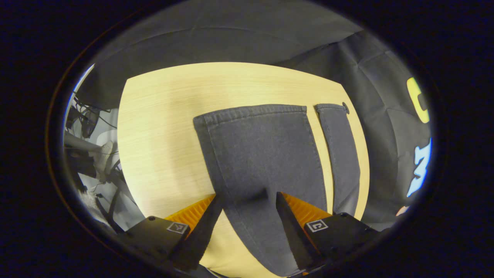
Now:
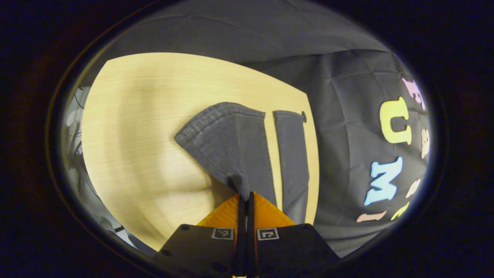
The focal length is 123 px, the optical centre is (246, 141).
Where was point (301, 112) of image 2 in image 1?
[342, 104]
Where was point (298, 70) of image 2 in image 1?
[325, 61]
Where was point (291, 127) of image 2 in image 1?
[336, 120]
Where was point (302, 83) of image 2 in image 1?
[334, 74]
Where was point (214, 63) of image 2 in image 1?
[243, 66]
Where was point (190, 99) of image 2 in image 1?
[230, 104]
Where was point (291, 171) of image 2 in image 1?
[345, 168]
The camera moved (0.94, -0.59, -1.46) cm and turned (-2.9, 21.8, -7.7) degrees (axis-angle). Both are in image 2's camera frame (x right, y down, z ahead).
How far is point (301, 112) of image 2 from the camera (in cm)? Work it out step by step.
In image 1: (342, 104)
Lens distortion: too large to triangulate
Estimated depth ≈ 50.4 cm
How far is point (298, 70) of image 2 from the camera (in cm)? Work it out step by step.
In image 1: (325, 61)
Lens distortion: too large to triangulate
Estimated depth ≈ 78.9 cm
